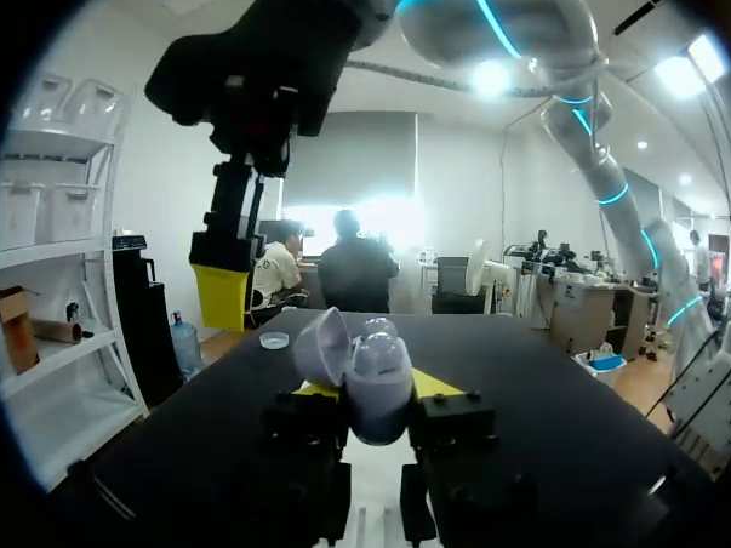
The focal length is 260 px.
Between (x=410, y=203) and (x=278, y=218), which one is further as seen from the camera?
(x=278, y=218)

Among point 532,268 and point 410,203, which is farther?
point 410,203

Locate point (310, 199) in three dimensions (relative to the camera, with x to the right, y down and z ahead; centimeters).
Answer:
(-62.1, -84.0, 275.7)

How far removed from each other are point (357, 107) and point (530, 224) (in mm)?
2456

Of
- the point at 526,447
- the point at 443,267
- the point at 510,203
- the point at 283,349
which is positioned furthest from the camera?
the point at 510,203

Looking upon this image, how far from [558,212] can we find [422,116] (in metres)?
2.033

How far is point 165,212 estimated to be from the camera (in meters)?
1.488

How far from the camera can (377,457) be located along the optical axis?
0.201 m

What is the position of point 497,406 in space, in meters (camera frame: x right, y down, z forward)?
(0.173, 0.177, 0.272)

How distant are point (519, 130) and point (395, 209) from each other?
6.365ft

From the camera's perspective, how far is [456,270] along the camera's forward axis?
1664 millimetres

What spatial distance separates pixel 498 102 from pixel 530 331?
2682 millimetres

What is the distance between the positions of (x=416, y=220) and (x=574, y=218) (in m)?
2.111

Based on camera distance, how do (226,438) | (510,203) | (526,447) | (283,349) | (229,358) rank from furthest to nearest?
(510,203), (283,349), (229,358), (226,438), (526,447)

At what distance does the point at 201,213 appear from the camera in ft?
6.248

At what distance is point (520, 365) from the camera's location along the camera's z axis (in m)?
0.375

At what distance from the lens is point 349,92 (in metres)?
2.185

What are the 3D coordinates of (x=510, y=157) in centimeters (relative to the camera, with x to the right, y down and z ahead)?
(172.2, -141.0, 245.9)

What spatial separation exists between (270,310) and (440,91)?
257.1 centimetres

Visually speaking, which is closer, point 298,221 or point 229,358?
point 229,358

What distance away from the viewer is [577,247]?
2408mm

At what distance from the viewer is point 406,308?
2.726 m

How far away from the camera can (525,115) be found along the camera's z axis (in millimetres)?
2109
